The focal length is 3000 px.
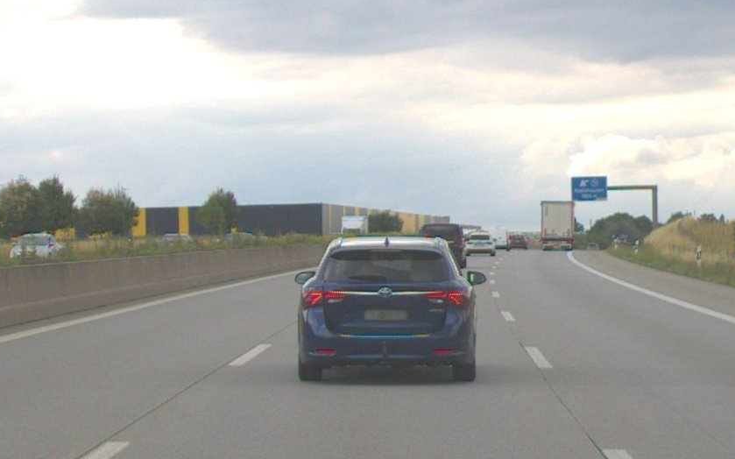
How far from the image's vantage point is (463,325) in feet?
90.7

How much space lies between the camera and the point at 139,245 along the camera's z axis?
234ft

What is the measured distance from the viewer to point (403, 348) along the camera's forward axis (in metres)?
27.5

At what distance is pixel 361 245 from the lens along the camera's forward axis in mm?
28277

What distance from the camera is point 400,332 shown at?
27599 mm
